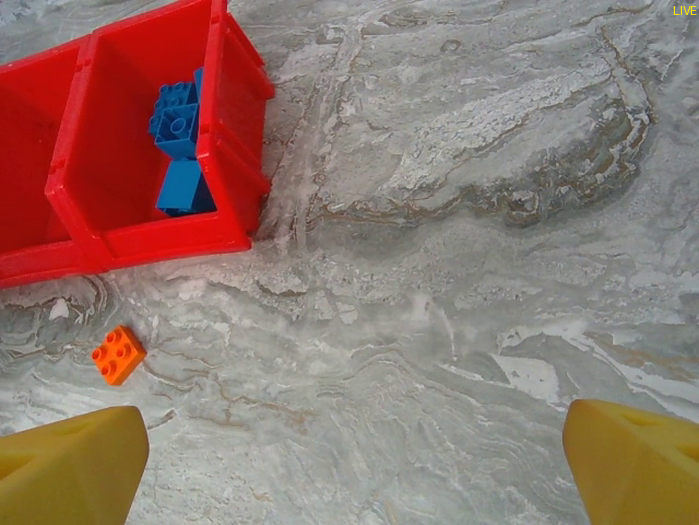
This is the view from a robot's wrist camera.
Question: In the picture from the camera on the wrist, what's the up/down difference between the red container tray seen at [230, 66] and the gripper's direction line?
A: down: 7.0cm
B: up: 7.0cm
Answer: B

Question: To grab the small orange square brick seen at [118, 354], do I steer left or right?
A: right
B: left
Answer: B

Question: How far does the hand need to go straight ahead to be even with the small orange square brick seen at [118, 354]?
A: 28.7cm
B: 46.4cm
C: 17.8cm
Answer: C

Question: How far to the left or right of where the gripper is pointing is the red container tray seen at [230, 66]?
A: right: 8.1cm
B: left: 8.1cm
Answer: B

